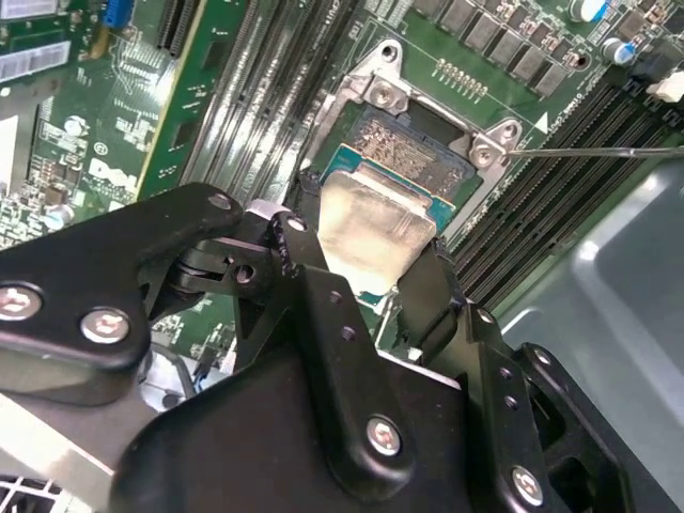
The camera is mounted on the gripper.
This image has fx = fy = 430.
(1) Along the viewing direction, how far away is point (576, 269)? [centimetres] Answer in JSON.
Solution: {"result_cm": 19.1}
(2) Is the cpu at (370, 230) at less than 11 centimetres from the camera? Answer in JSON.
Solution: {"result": false}
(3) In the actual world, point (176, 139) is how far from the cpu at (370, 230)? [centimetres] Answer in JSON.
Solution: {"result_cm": 7.4}
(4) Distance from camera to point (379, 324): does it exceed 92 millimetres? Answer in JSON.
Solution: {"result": true}
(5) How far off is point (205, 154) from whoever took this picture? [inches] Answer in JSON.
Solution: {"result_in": 6.6}
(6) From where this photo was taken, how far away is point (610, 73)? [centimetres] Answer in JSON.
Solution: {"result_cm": 15.1}
